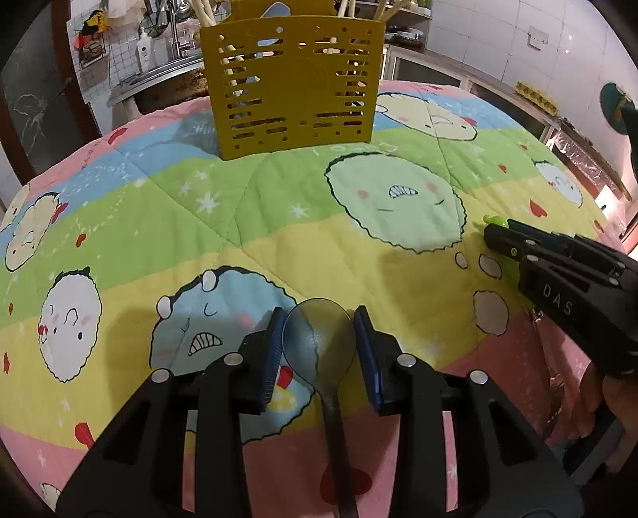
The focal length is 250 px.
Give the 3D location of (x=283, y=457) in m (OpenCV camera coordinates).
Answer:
(-0.016, 0.092, 0.082)

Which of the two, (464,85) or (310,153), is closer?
(310,153)

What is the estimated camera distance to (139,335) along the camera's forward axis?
0.111m

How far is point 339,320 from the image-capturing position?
0.388 feet

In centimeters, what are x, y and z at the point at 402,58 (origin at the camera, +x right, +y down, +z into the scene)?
(50.1, -117.2, 106.7)

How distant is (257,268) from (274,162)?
0.336 ft

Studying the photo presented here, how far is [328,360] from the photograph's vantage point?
0.108 meters

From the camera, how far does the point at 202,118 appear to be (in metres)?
0.249

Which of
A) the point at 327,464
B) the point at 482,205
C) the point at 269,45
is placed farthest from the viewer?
the point at 482,205

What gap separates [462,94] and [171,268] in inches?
22.13

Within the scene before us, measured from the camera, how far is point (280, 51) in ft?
0.462

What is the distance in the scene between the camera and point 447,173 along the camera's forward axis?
0.203 m

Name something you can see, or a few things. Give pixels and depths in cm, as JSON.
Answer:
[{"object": "colourful cartoon quilt", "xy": [278, 222], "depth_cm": 15.8}, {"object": "sink counter", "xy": [159, 75], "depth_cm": 56.7}, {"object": "translucent grey spoon", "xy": [319, 346], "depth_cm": 11.2}, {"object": "yellow slotted utensil basket", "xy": [293, 85], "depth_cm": 16.9}]

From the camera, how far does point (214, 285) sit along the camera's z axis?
0.133 meters

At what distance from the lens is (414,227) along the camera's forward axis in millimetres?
162

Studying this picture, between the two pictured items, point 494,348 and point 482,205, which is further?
point 482,205

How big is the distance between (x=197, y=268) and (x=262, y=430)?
10.0cm
